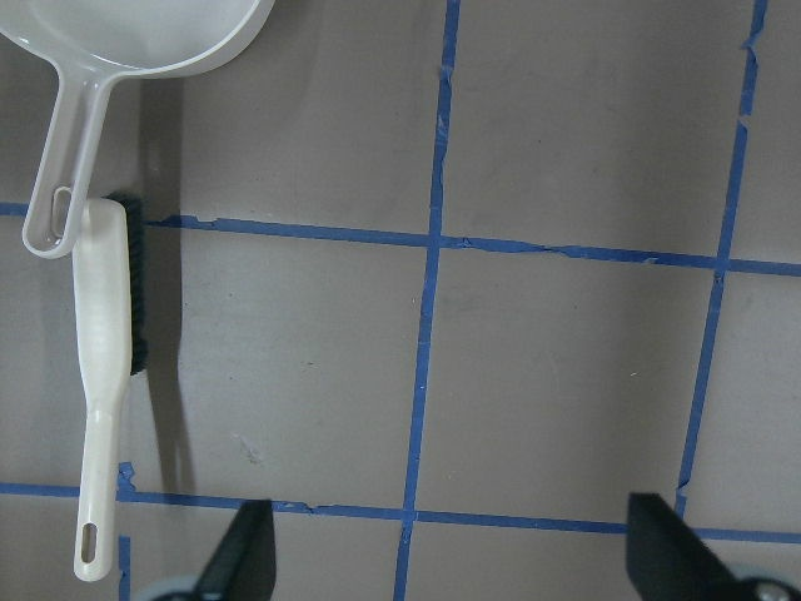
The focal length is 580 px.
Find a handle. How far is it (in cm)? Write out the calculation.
Location: (51, 228)
Endpoints: (46, 256), (85, 70)
Size in the image = √((85 − 46)² + (256 − 70)²) = 190 px
True size ≈ 13.1 cm
Depth = focal length × true size / size in the image = 580 × 13.1 / 190 = 40.0 cm
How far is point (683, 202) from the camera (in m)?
0.472
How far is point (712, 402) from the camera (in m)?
0.499
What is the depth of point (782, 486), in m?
0.513
